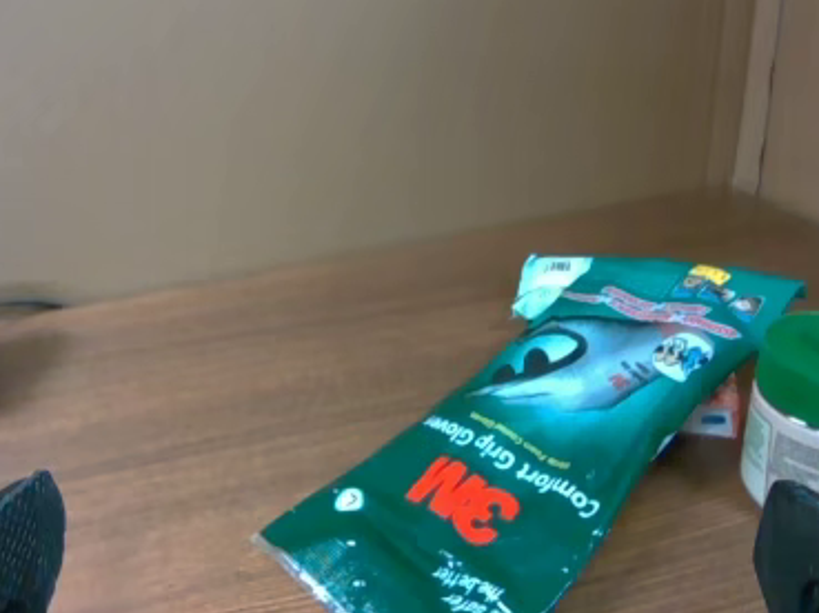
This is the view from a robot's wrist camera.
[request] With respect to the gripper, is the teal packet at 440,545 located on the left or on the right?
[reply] In this image, the teal packet at 440,545 sits on the gripper's right.
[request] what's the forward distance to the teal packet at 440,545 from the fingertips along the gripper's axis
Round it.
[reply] The teal packet at 440,545 lies ahead of the gripper tips, along the gripper axis, by 17 centimetres.
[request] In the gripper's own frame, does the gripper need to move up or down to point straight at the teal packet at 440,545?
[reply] For pointing at the teal packet at 440,545, the required vertical shift in the gripper's frame is down.
